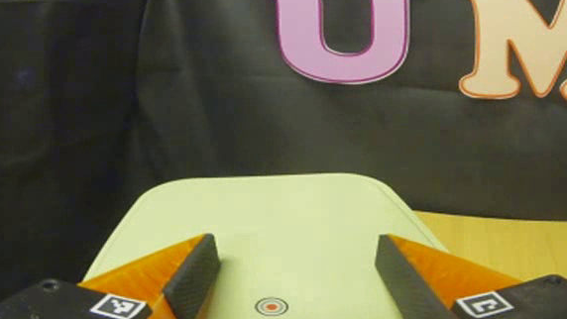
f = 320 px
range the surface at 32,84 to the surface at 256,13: 0.504 m
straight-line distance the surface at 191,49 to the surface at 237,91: 0.172 m
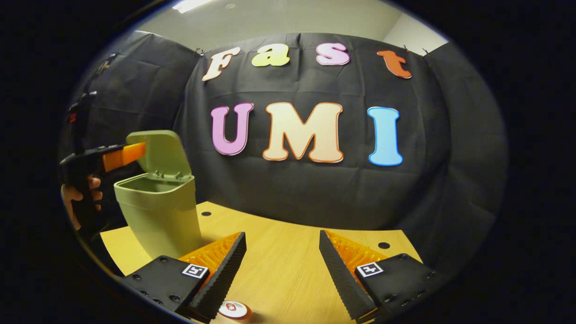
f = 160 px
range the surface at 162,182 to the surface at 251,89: 0.655 m
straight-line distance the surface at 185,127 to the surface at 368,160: 1.051 m
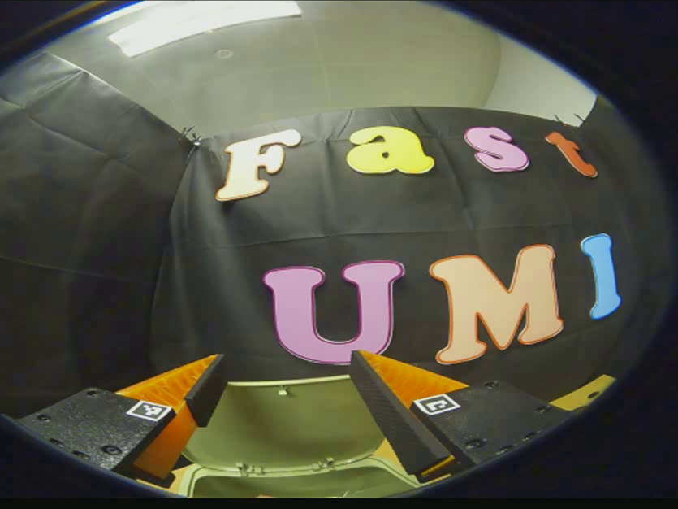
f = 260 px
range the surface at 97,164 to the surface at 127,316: 0.451 m
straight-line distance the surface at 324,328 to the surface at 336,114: 0.776 m
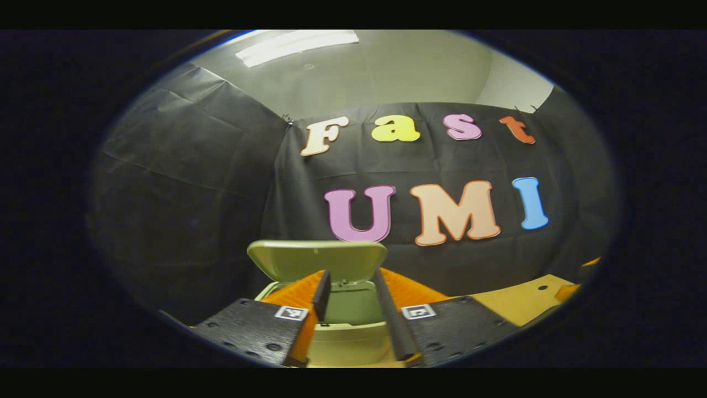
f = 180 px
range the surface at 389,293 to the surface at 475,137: 0.869 m
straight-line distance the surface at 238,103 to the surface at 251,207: 0.651 m
